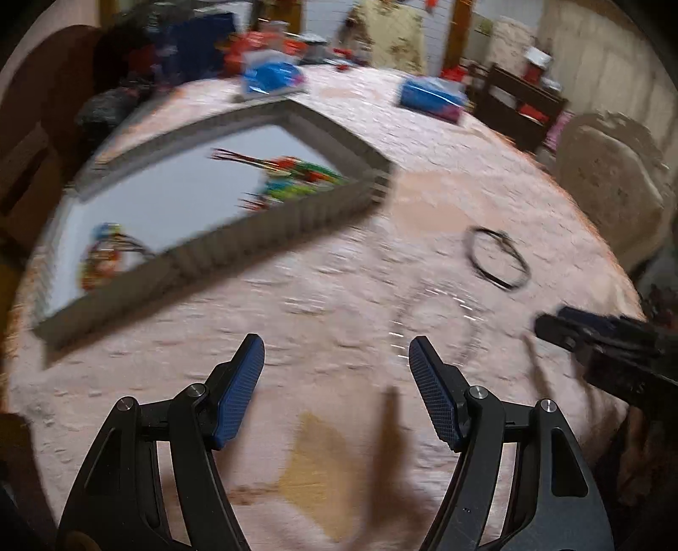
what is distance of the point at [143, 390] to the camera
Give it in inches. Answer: 4.6
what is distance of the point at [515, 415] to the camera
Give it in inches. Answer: 2.5
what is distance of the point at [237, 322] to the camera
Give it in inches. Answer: 5.9
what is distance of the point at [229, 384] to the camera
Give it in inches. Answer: 3.1
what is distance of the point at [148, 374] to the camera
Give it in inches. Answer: 4.8
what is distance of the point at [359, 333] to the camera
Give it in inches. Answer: 5.9
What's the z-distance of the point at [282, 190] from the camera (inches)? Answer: 7.7
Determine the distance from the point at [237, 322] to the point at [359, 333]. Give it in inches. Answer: 2.9
